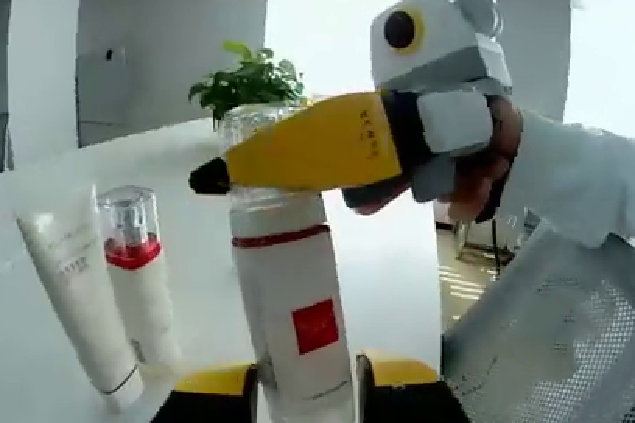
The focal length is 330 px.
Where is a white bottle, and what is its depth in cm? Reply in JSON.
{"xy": [282, 246], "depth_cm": 9.1}
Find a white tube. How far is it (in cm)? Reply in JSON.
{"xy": [61, 238], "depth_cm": 15.1}
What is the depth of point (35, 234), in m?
0.13
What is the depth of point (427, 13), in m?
0.14
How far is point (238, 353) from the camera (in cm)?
29.1
